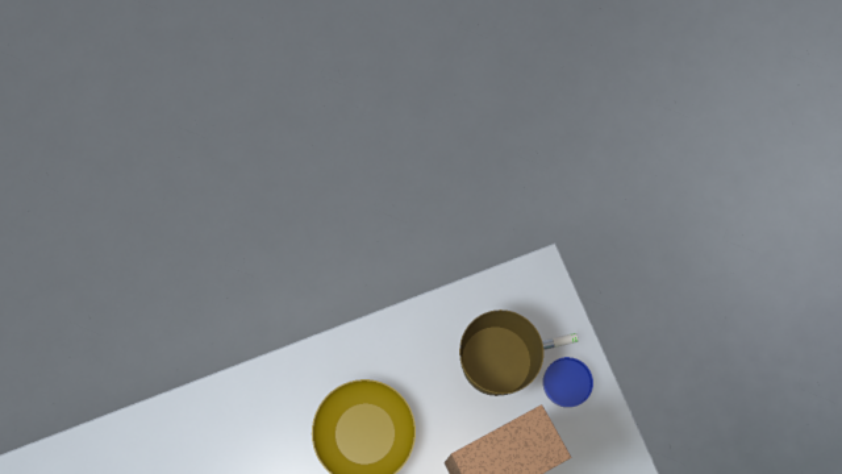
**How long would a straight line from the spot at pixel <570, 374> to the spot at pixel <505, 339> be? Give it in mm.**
80 mm

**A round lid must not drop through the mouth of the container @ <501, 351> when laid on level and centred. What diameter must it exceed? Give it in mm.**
84 mm

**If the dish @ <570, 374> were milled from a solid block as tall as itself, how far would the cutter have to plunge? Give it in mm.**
9 mm

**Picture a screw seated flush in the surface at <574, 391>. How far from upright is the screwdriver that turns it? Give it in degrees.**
0 deg

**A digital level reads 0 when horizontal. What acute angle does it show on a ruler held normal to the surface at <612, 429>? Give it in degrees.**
90 deg

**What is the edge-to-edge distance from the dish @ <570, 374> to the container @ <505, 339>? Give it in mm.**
15 mm

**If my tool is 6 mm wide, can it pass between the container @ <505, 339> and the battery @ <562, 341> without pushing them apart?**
yes

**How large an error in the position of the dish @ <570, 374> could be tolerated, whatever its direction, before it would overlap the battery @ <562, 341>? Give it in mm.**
13 mm

